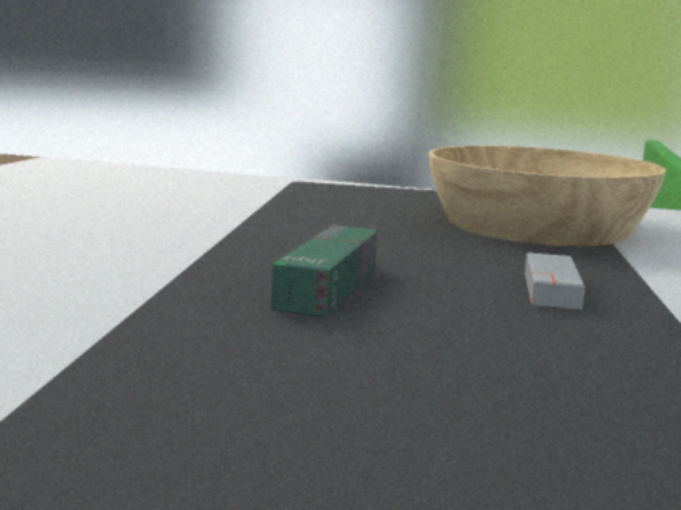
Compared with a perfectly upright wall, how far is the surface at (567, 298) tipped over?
0 deg.
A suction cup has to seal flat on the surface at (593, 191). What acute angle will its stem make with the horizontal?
13 deg.
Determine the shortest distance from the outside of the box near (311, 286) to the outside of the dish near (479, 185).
10.3 cm.
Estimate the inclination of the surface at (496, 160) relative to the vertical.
14 deg.
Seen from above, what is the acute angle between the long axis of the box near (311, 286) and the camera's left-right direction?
74 deg.
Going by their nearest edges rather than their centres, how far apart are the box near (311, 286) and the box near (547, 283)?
7.5 cm.
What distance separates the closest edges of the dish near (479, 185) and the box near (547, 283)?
6.6 cm.
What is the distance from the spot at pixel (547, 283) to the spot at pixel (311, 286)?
10.7 cm.
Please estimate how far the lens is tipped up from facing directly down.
76 deg.
